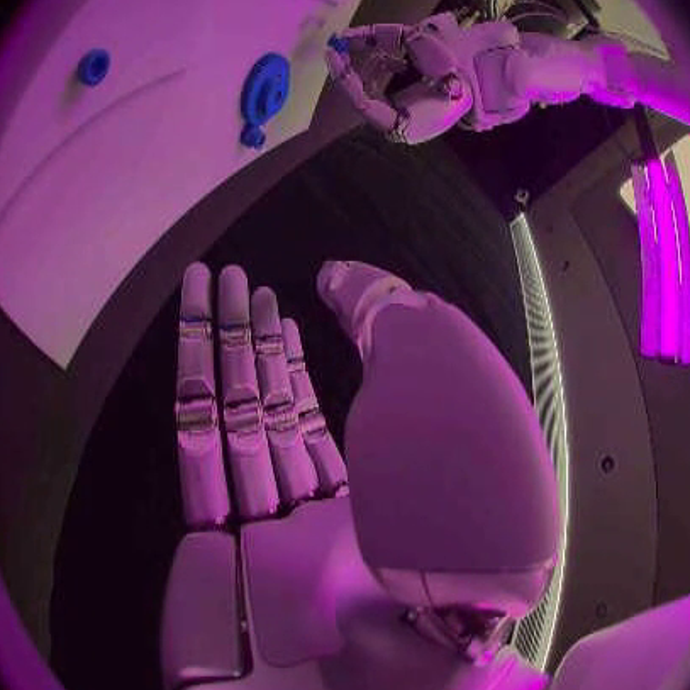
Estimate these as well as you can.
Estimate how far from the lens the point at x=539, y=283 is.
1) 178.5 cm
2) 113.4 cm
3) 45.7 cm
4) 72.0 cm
1
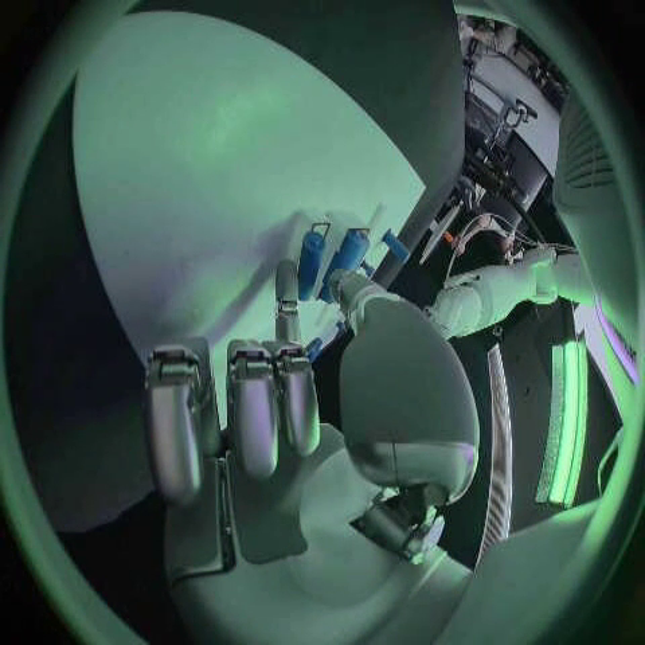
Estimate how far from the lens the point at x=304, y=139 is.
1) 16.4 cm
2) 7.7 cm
2
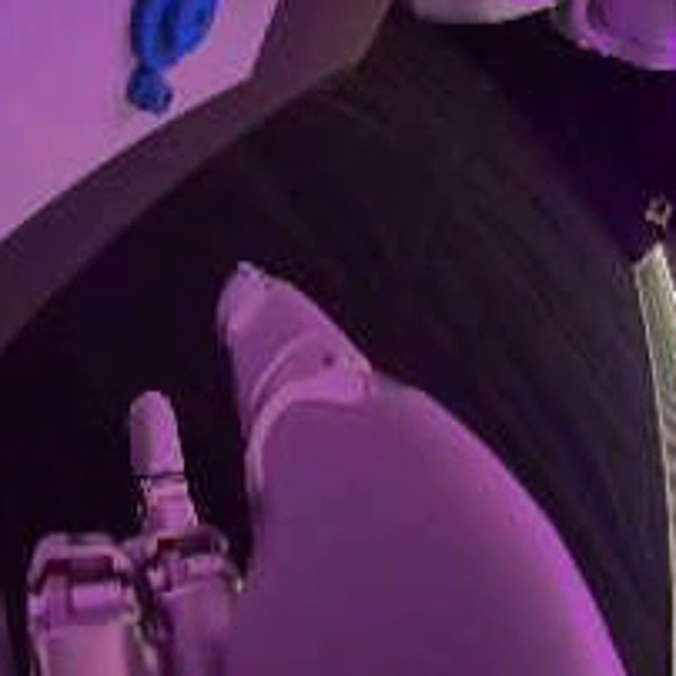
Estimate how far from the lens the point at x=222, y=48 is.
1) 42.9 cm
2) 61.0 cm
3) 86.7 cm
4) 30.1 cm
4
